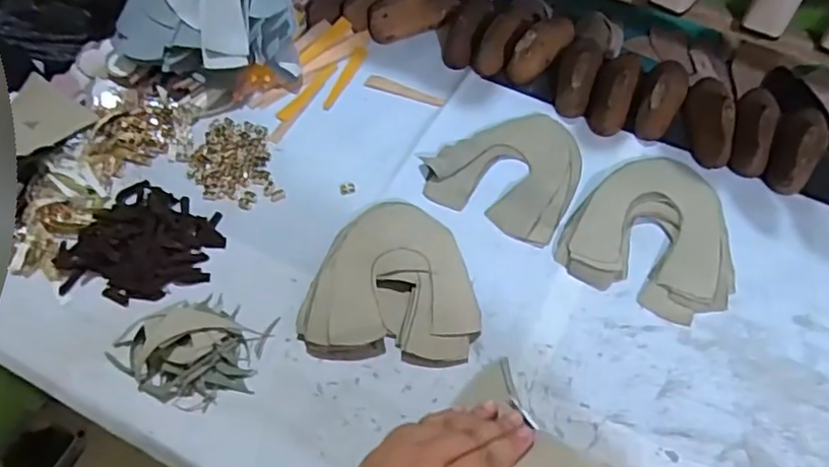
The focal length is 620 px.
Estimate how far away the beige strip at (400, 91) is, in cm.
81.9
